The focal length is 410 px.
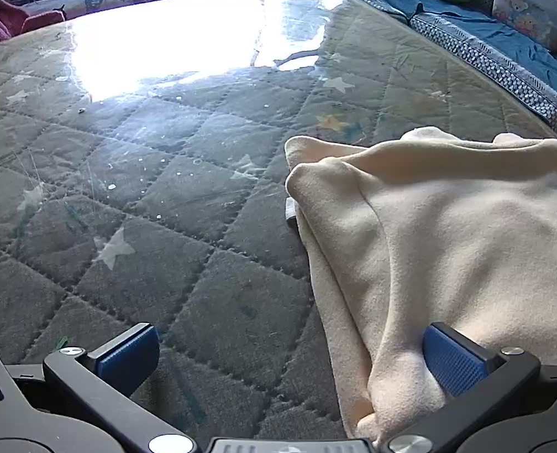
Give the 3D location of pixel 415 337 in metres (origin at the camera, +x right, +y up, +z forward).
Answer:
(0.050, -0.041, 0.142)

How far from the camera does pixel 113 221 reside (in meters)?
0.200

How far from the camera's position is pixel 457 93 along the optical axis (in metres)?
0.322

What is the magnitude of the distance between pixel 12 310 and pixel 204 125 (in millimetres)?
163

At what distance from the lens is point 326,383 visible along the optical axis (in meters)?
0.152

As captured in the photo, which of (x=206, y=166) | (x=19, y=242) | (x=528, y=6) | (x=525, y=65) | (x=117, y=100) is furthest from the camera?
(x=528, y=6)

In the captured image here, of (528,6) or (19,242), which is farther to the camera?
(528,6)

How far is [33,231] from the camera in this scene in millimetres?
191

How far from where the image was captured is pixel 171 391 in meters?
0.146

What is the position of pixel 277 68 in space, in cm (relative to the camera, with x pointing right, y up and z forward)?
(-0.1, 12.9, 32.1)

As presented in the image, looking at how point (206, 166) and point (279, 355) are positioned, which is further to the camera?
point (206, 166)

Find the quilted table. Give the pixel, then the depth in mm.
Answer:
(135, 182), 219 mm

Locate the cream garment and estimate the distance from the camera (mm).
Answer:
[472,238], 180 mm

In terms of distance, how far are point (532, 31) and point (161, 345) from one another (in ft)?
6.340

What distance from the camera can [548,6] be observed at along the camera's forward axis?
1.288 meters

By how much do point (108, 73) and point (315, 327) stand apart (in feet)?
0.885

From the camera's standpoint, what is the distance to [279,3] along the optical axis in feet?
1.455

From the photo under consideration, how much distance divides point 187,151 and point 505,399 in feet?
0.700

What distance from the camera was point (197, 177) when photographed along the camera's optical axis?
225mm
